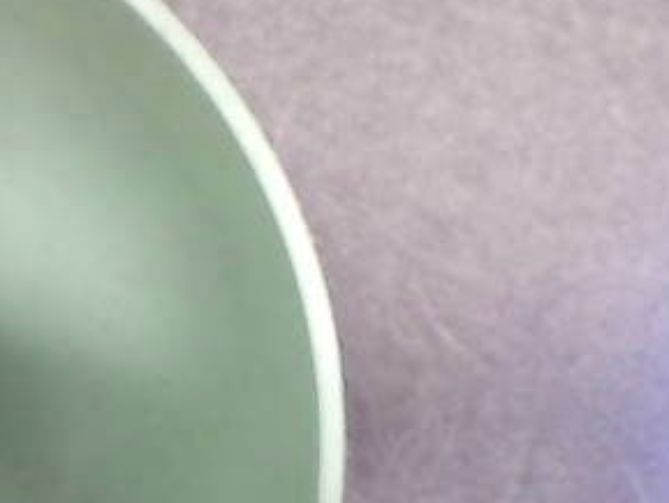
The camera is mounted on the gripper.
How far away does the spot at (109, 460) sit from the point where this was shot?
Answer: I'd estimate 7.9 in.
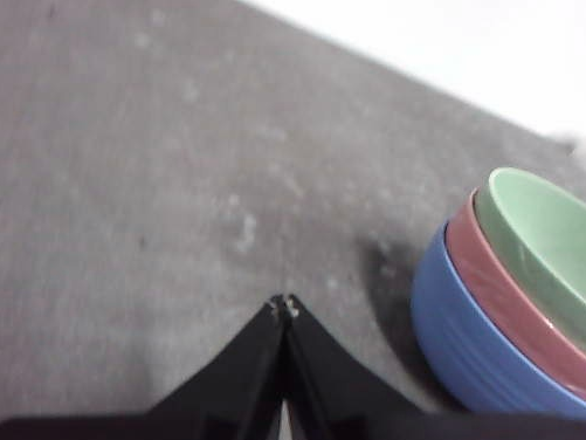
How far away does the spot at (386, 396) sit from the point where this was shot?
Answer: I'd estimate 3.3 in.
